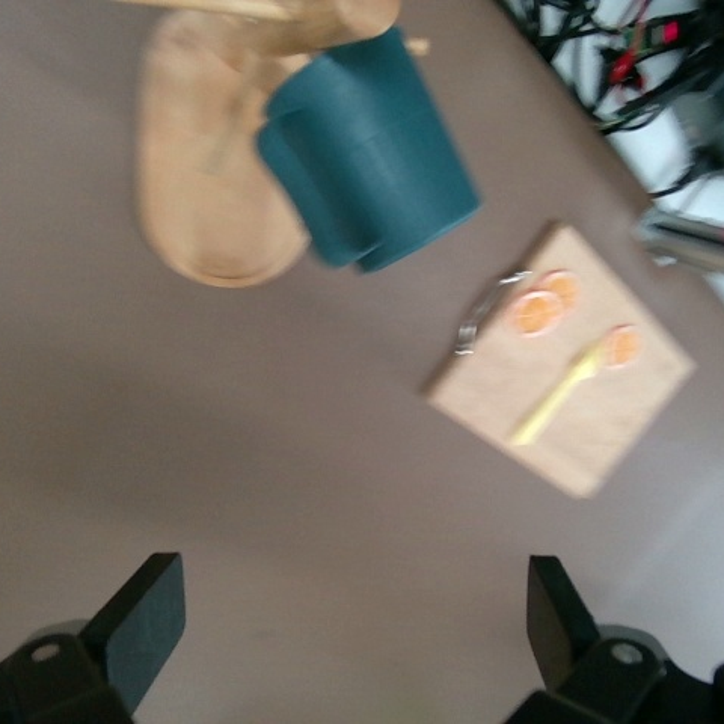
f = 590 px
measured fingertip distance to the cup: 19.3 centimeters
